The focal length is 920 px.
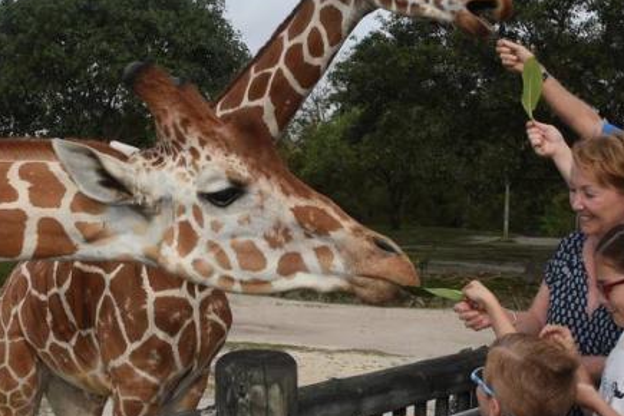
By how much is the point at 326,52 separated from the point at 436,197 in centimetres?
3335

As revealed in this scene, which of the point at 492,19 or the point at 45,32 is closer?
the point at 492,19

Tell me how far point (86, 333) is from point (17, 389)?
2.04ft

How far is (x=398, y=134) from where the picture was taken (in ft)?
58.9

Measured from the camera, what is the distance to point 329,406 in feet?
8.29

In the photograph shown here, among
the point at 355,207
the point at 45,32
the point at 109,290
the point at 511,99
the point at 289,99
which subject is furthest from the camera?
the point at 355,207

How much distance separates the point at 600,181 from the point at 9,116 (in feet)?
71.2

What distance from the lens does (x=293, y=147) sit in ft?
125

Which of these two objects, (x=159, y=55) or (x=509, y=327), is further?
(x=159, y=55)

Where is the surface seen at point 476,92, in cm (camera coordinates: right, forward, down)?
(300, 1719, -209)

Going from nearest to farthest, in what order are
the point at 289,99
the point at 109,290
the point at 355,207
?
the point at 109,290 → the point at 289,99 → the point at 355,207

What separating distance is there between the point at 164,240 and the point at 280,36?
240 cm

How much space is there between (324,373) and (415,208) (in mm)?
30143

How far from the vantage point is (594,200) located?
254 cm

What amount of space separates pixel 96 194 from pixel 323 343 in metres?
8.98

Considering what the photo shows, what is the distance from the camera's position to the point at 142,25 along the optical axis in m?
22.2

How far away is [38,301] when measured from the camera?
435cm

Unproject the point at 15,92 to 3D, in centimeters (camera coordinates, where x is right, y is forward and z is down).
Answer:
(-697, 2158, -270)

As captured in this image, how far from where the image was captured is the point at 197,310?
4013 mm

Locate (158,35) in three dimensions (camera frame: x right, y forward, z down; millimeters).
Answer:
(-3697, 22325, -4134)

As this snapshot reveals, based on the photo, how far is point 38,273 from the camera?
4.39 meters

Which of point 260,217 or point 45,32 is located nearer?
point 260,217

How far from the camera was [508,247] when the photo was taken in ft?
90.2
